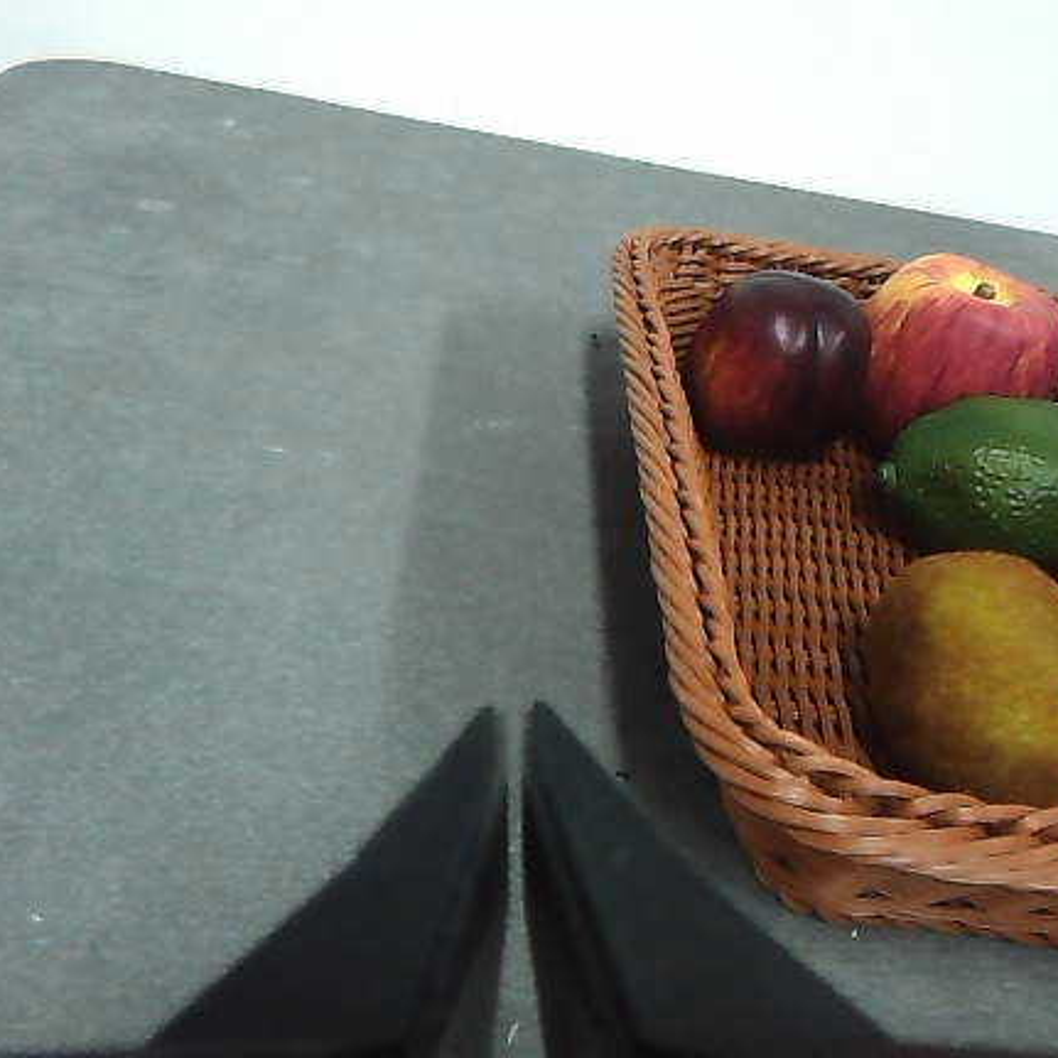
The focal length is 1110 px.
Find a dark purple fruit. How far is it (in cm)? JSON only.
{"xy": [774, 359], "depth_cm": 37.2}
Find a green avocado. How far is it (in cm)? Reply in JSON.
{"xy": [1019, 477], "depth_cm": 34.0}
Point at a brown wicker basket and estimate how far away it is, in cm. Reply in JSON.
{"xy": [695, 592], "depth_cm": 24.9}
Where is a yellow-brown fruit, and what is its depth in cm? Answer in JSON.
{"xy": [1002, 676], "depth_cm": 25.8}
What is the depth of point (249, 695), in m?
0.28
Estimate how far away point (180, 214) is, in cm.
51.7
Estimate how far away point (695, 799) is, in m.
0.28
